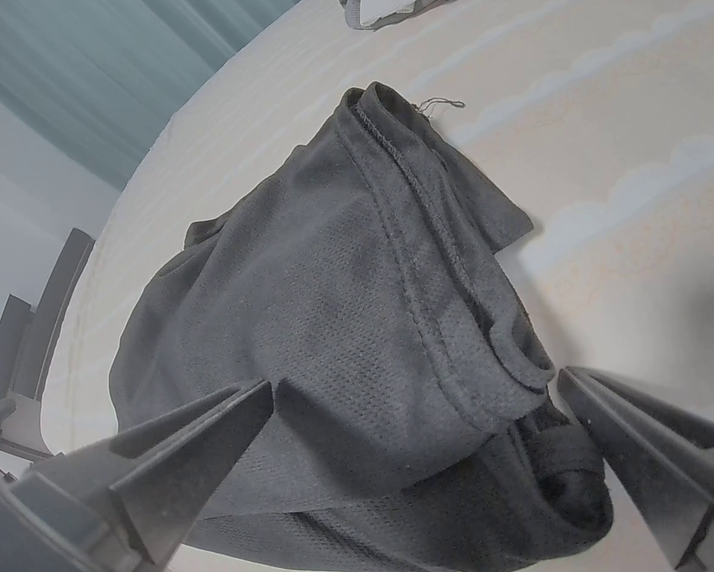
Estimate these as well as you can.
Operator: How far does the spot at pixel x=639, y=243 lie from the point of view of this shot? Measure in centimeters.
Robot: About 7.6 cm
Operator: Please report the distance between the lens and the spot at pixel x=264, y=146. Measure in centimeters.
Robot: About 29.5 cm
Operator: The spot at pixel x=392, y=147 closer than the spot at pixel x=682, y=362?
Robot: No
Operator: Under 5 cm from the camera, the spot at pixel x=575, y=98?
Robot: No
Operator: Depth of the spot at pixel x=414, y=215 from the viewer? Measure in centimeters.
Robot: About 10.7 cm
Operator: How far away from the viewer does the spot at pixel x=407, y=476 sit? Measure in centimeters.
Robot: About 7.8 cm
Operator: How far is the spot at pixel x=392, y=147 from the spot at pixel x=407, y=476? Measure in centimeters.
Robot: About 11.5 cm
